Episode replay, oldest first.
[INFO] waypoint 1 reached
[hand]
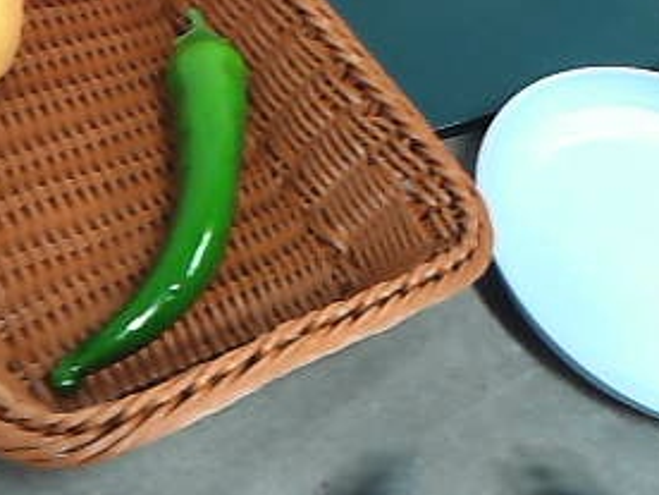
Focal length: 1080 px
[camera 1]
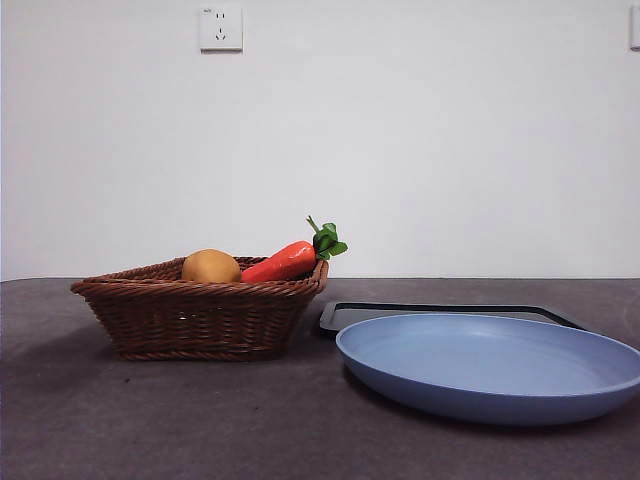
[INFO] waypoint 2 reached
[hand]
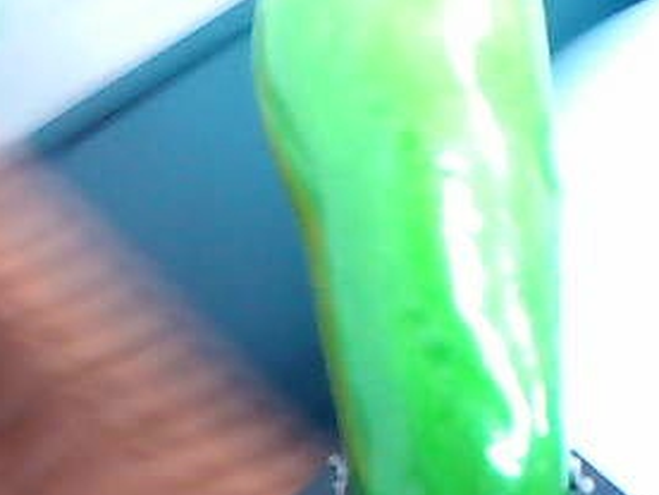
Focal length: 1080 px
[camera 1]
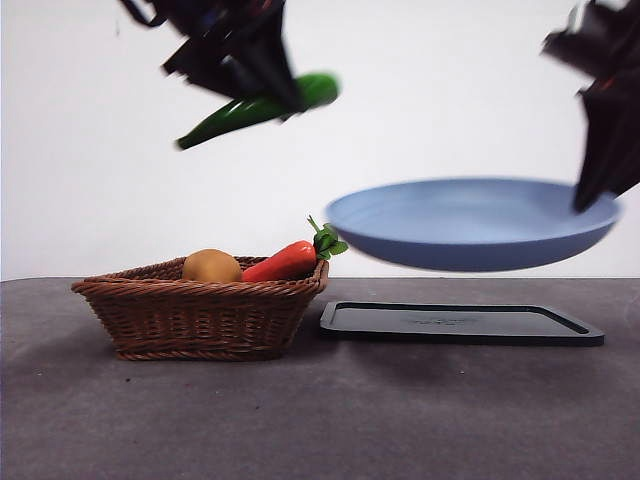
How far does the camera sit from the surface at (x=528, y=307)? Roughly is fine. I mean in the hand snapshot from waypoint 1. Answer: 44cm
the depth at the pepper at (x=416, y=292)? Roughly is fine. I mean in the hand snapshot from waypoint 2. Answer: 10cm
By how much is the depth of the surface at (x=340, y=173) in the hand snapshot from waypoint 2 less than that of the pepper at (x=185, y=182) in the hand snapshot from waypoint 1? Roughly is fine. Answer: 31cm
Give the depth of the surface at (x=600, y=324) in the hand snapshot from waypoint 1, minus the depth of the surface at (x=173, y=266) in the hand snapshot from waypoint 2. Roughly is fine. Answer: 10cm
